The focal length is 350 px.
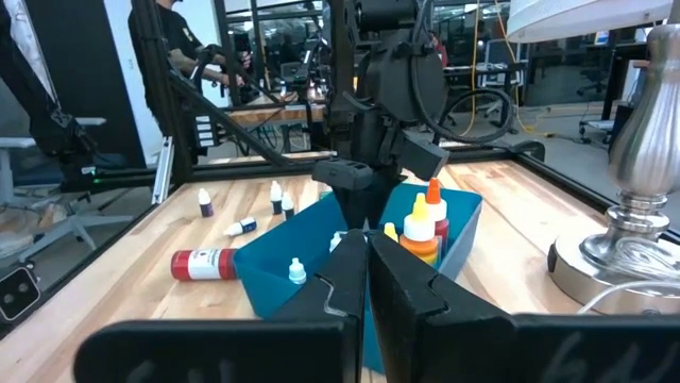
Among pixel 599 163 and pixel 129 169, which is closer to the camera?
pixel 129 169

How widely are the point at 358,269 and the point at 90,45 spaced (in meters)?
3.805

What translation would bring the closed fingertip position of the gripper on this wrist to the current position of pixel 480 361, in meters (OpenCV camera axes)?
(0.007, 0.003, -0.066)

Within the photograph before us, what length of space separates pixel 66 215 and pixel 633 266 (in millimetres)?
2927

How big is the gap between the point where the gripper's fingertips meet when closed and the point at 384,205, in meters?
0.338

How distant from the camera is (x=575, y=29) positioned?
35.7cm

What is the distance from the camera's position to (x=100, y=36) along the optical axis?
296.6 centimetres

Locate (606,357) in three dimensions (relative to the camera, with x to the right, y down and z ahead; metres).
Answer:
(0.028, 0.018, 0.037)

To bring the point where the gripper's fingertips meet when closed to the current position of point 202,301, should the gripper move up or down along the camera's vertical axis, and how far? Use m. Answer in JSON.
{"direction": "down", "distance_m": 0.104}

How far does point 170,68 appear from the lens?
2.287 ft

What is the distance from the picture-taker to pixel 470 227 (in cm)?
36.3

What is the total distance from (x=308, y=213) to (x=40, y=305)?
316mm

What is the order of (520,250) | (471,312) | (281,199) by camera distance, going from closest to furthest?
(471,312) → (520,250) → (281,199)

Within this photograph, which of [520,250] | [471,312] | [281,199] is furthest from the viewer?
[281,199]

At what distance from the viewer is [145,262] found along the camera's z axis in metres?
0.463

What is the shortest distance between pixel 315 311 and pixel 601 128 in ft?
14.038

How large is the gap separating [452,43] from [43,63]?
3.868m

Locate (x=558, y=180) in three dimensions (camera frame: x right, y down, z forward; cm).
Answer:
(37.6, -1.5, 59.6)

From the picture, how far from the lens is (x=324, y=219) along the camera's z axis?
1.500 feet

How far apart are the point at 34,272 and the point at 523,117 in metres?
4.517

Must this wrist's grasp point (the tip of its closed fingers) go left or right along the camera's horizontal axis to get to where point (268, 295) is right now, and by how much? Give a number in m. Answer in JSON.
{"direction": "left", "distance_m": 0.075}

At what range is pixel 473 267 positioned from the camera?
1.317ft

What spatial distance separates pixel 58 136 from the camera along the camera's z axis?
2.380ft

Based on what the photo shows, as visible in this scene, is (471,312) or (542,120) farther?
(542,120)

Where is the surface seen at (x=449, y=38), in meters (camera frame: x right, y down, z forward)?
(1.214, -1.653, 3.833)

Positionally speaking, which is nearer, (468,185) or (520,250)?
(520,250)

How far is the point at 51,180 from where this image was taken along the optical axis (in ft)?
6.381
